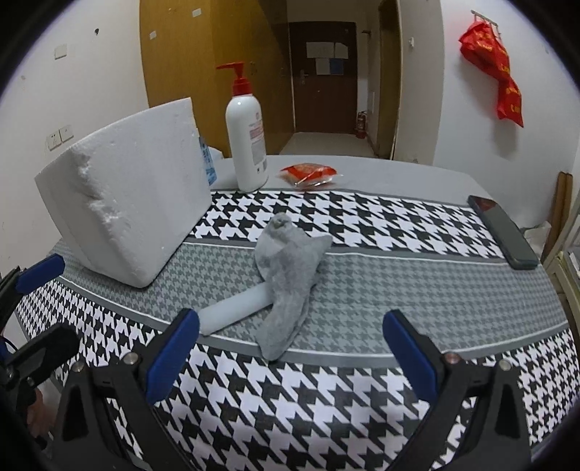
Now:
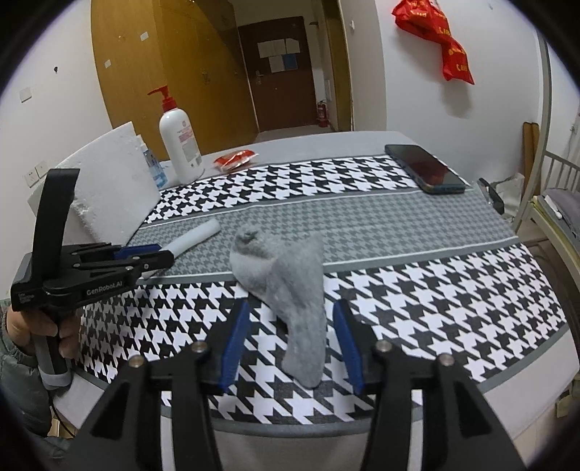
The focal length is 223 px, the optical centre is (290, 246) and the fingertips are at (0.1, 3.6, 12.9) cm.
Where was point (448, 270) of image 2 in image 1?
[514, 364]
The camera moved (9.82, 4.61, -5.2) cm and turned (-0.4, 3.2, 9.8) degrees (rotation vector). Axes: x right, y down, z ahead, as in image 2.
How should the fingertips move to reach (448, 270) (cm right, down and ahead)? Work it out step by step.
In image 1: (514, 364)
Lens distortion: too large to triangulate
Depth ≈ 15.9 cm
Right of the camera ≈ 13.9 cm
Down from the camera ≈ 2.1 cm
From the fingertips = (right, down, depth) − fingertips = (13.9, 2.1, 15.9) − (0.1, 3.6, 12.9) = (13.8, -1.5, 3.0) cm
If I closed now, would that point be between the fingertips? no
